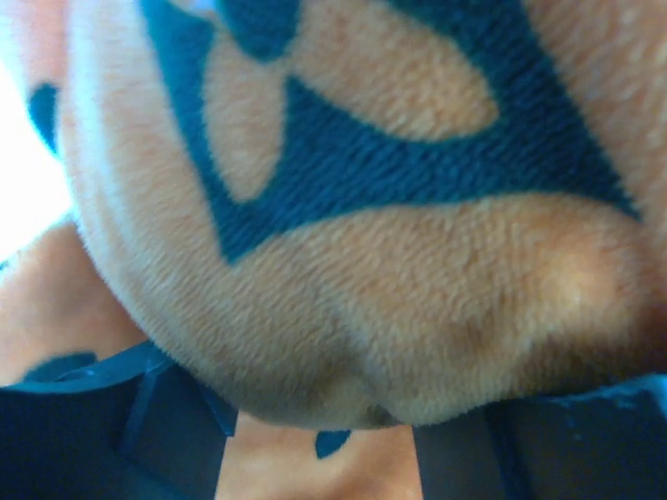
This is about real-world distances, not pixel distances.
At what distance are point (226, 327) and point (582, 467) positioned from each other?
6.1 cm

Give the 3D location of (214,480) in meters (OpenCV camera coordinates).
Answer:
(-0.031, 0.058, 0.103)

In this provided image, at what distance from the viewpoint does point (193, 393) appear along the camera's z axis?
0.088 m

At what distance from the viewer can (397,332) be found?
0.073m

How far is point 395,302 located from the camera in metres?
0.073

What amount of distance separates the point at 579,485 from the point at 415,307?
36mm

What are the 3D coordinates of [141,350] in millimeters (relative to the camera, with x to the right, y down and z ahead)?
(-43, 21, 89)

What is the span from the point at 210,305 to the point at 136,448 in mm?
27

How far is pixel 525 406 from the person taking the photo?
45 mm

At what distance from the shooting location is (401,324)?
0.073 metres

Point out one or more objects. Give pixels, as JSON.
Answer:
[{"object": "plush orange black-patterned pillowcase", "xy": [396, 281]}]

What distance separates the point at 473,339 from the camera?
7.1 centimetres

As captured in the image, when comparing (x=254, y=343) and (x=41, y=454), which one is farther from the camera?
(x=254, y=343)

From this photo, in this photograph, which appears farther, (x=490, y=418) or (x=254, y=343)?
(x=254, y=343)

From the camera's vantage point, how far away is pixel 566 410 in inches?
1.69

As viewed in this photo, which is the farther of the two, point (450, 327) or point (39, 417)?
point (450, 327)

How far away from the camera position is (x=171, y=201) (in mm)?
75

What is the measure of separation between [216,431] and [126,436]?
1.81 inches
